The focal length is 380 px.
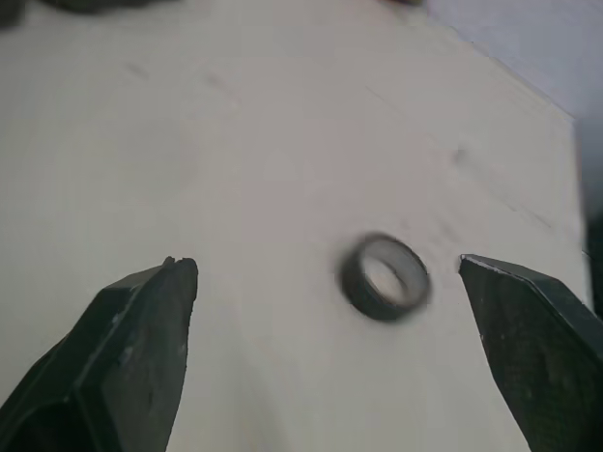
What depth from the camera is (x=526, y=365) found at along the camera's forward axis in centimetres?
7.1

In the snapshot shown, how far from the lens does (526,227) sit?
13.60 inches

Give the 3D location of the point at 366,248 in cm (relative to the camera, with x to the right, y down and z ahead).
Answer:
(3.7, 1.3, 21.9)

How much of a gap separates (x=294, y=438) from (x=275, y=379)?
0.024 metres

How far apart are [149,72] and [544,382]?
0.272m

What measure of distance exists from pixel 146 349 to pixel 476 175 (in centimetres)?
36.5

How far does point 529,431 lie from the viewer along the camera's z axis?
7.0 centimetres

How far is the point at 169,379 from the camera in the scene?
0.076 metres

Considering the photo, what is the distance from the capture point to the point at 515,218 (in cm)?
34.5

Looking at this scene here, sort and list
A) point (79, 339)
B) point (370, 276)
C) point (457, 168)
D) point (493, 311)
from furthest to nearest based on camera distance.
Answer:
point (457, 168) → point (370, 276) → point (493, 311) → point (79, 339)

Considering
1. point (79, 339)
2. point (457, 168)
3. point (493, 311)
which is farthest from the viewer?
point (457, 168)

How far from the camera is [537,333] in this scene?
0.221 ft

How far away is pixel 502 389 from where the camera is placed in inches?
3.13

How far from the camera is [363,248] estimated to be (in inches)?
8.57

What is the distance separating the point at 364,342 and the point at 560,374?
13.8 centimetres

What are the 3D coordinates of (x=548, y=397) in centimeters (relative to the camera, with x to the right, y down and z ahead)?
(4.3, 3.0, 6.5)

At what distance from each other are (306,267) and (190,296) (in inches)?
4.69

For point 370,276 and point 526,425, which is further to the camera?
point 370,276

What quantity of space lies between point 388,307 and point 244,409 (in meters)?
0.093

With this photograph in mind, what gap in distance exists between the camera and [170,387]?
0.077 m

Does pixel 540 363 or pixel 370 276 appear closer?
pixel 540 363

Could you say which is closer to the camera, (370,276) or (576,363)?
(576,363)

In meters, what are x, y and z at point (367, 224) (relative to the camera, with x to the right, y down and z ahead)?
(0.044, -0.001, 0.254)
